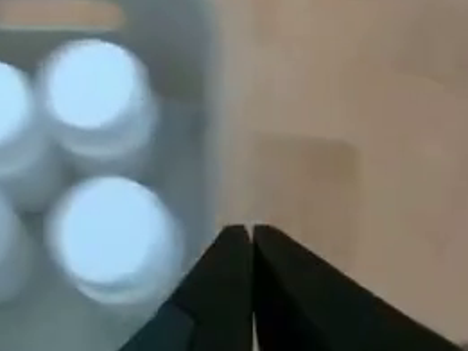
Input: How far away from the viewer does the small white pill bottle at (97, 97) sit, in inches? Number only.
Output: 8.0
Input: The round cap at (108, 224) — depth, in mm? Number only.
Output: 187
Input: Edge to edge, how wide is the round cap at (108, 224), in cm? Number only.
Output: 4.0
